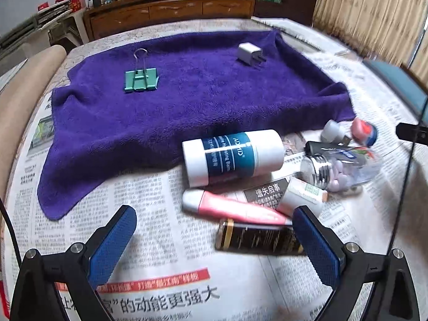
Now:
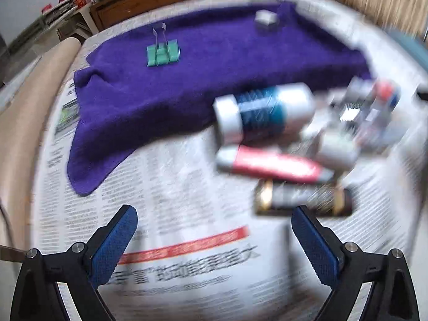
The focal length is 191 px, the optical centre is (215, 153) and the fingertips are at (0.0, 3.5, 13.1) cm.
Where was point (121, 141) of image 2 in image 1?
[91, 171]
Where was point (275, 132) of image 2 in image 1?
[244, 176]
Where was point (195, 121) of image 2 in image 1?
[164, 157]
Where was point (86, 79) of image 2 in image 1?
[63, 99]
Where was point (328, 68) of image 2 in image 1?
[306, 106]
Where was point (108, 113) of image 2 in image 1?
[80, 140]
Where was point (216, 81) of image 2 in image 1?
[190, 117]
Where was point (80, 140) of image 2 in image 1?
[51, 165]
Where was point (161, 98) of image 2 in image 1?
[133, 131]
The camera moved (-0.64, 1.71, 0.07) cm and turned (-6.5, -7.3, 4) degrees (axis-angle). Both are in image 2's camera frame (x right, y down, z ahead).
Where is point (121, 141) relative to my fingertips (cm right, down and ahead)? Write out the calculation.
In image 1: (91, 171)
Lens distortion: too large to triangulate
Depth ≈ 15.4 cm
Right of the camera ≈ -8.2 cm
Down from the camera ≈ -1.0 cm
From the fingertips = (right, down, depth) − fingertips = (-8.2, -1.0, 15.4) − (0.0, 3.5, 13.1) = (-8.2, -4.5, 2.3) cm
Between the fingers? no
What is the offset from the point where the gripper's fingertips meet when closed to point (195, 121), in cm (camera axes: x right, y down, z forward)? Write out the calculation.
In image 1: (164, 157)
Lens distortion: too large to triangulate
Depth ≈ 15.9 cm
Right of the camera = (x − centre x) × depth ÷ focal length = (195 − 215) × 15.9 ÷ 191 = -1.7 cm
Down from the camera = (y − centre y) × depth ÷ focal length = (121 − 153) × 15.9 ÷ 191 = -2.7 cm
From the fingertips = (right, down, depth) − fingertips = (-1.7, -2.7, 15.9) − (0.0, 3.5, 13.1) = (-1.7, -6.2, 2.8) cm
Between the fingers? no
